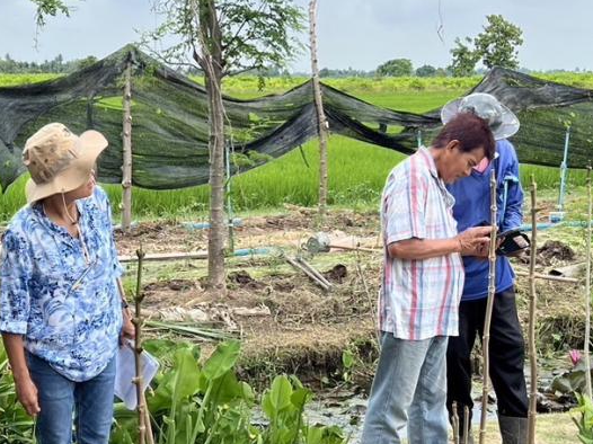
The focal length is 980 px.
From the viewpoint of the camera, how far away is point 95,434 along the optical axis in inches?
120

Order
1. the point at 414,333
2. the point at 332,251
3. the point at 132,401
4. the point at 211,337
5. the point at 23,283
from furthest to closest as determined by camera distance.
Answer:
1. the point at 332,251
2. the point at 211,337
3. the point at 132,401
4. the point at 414,333
5. the point at 23,283

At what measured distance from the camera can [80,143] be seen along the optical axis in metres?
2.82

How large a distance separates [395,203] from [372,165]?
1233cm

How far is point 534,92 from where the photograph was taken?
12.3 meters

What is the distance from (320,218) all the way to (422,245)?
22.7 ft

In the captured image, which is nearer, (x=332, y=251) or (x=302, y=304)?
(x=302, y=304)

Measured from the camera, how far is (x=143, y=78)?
9766mm

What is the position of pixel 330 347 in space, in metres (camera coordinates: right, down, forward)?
(0.23, 0.85, 6.59)

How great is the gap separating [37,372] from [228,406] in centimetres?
202

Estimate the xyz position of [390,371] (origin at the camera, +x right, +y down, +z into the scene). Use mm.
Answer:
(325, 518, 3399)

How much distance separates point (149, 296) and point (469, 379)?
12.3 feet

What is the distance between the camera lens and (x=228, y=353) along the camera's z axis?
15.7ft

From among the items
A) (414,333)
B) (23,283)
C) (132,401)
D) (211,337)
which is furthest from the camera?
(211,337)

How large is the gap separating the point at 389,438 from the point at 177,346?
5.54 feet

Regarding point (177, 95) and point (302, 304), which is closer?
point (302, 304)

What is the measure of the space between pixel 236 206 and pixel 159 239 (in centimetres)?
249

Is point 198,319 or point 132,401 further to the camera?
point 198,319

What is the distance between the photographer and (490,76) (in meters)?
12.5

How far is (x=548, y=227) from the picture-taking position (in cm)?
1063

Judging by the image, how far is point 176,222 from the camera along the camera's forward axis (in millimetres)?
10640

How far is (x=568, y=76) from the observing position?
46.3 metres

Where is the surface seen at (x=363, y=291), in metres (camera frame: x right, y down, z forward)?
(0.50, 0.53, 7.43)
